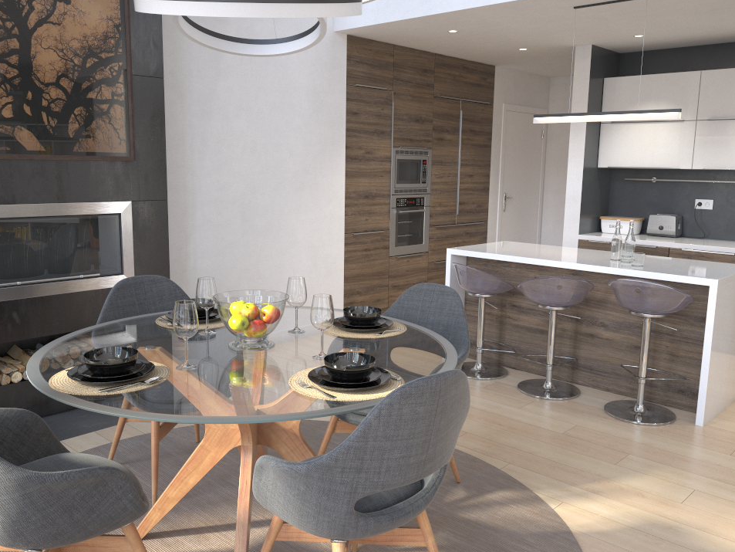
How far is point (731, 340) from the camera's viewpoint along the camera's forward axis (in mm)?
4131

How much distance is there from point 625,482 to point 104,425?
2.72 metres

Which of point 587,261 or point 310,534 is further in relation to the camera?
point 587,261

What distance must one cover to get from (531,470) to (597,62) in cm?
414

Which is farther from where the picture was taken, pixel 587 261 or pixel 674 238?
pixel 674 238

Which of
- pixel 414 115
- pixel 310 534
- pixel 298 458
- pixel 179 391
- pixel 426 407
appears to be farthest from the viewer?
pixel 414 115

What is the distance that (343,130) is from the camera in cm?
576

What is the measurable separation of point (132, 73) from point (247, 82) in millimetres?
1152

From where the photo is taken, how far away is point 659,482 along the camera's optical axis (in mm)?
3198

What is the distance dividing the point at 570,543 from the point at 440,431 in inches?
44.4

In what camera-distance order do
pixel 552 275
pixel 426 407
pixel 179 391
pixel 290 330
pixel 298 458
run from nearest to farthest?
pixel 426 407 → pixel 179 391 → pixel 298 458 → pixel 290 330 → pixel 552 275

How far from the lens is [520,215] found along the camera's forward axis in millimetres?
8052

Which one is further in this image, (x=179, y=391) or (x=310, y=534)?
(x=310, y=534)

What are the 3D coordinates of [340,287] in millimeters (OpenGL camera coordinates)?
(-236, -101, -5967)

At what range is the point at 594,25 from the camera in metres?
5.15

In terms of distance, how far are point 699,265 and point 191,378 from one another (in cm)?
345

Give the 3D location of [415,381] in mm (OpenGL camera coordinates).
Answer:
(124, -274, -1774)

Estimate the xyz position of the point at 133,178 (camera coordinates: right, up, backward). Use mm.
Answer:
(-1402, 581, -4082)

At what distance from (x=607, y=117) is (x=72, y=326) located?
3.58 m

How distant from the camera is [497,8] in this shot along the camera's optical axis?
15.3ft

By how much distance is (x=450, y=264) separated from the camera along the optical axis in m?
5.00

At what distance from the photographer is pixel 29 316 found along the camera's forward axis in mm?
3735

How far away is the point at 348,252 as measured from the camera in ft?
19.7
